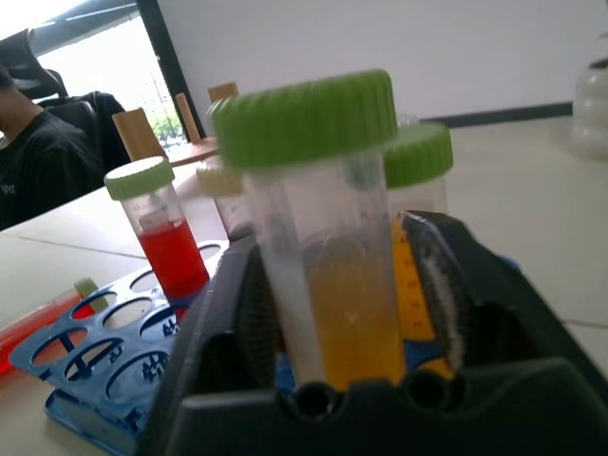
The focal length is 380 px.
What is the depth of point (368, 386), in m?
0.06
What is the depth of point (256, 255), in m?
0.09
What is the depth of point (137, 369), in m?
0.16
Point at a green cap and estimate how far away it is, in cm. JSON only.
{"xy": [343, 114], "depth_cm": 6.5}
